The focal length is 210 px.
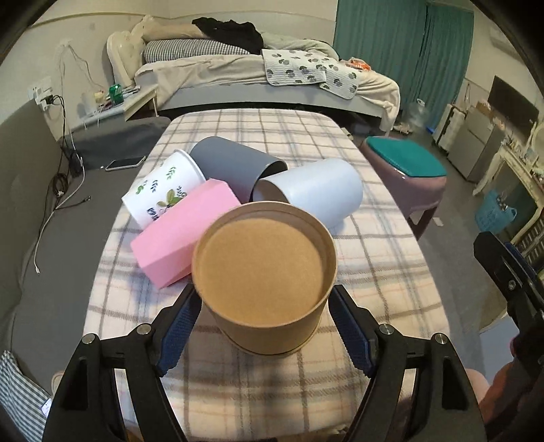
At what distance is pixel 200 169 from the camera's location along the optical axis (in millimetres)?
207

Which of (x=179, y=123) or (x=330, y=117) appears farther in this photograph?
(x=330, y=117)

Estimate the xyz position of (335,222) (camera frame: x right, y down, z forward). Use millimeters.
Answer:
(73, -10, 204)

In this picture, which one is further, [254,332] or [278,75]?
[278,75]

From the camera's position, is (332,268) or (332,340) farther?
(332,340)

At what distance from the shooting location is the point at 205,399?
0.120 meters

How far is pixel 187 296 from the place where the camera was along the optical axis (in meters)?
0.096

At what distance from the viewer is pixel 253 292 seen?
0.097 meters

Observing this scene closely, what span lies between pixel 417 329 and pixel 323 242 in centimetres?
16.2

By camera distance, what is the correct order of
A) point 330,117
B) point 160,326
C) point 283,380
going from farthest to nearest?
point 330,117 → point 283,380 → point 160,326

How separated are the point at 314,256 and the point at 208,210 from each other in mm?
92

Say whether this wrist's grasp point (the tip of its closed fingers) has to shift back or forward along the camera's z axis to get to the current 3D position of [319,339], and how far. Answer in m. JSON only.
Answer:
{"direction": "forward", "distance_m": 0.026}

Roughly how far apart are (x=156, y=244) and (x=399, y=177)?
0.522m

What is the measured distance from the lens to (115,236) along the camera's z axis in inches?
8.16

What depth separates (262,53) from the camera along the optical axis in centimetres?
101.0

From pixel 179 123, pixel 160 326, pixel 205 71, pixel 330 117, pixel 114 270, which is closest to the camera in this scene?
pixel 160 326

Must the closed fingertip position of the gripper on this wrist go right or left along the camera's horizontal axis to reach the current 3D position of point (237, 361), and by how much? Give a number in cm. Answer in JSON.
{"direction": "left", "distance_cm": 2.1}

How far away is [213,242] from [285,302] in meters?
0.049

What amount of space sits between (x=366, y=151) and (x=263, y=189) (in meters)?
0.455

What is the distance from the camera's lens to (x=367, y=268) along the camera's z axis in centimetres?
20.1

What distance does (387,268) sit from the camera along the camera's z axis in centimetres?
20.1

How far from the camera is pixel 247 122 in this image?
0.404 metres

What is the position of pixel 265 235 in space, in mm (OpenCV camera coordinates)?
(0, 1, 114)

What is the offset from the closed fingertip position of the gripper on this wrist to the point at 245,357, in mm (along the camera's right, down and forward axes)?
(-15, 64, 15)

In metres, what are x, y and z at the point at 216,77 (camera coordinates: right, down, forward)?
(-0.309, -1.000, 1.050)

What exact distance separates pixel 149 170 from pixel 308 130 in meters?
0.317

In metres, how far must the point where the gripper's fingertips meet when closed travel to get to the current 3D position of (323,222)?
0.088
